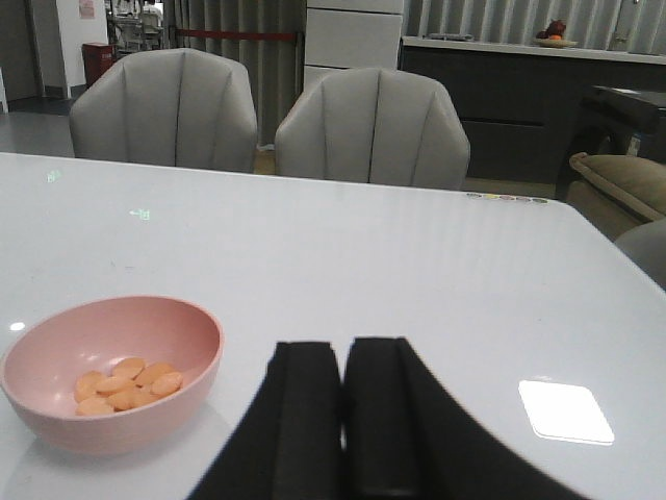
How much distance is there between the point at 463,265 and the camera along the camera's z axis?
63.1cm

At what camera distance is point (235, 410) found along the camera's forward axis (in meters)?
0.37

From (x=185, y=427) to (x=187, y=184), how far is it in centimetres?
55.6

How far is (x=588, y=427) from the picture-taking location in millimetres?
383

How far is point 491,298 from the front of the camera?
0.56 meters

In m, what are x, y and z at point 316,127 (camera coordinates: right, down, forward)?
(-0.033, -0.277, 1.286)

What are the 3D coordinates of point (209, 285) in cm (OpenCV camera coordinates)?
(-12.7, 5.0, 53.9)

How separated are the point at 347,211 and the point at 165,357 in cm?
42.9

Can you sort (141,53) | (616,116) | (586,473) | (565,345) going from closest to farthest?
(586,473), (565,345), (141,53), (616,116)

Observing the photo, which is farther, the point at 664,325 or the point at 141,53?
the point at 141,53

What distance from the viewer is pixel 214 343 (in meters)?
0.37

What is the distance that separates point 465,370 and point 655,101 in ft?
5.23

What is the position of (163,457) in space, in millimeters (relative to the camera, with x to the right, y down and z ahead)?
(-106, 140, 329)

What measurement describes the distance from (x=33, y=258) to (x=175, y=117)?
0.90 meters

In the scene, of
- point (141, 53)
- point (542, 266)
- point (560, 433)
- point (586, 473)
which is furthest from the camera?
point (141, 53)

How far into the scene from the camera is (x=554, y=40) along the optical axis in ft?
9.84

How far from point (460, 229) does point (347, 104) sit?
671mm

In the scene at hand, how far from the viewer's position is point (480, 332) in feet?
1.61

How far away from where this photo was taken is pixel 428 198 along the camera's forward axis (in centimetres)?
86.7

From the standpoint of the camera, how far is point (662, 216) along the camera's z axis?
1.20 meters

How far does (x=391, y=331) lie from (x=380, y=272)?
12.4 cm

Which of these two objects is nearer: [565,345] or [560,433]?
[560,433]

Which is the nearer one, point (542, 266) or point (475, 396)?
point (475, 396)
